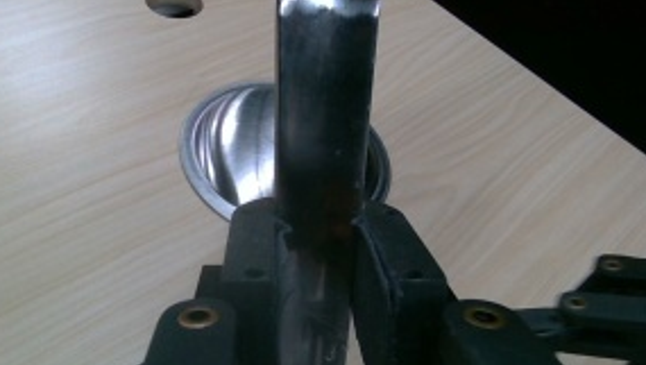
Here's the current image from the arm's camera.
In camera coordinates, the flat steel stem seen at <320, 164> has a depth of 9.3 centimeters.
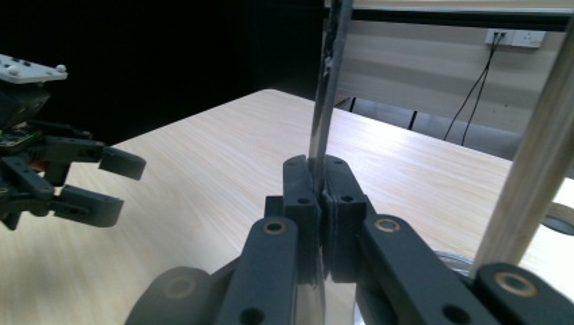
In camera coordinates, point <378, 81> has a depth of 154.2 centimeters.
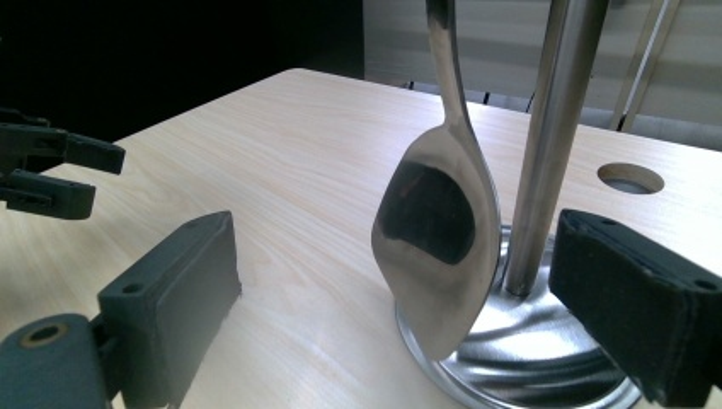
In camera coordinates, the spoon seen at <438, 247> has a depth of 16.0 centimeters.
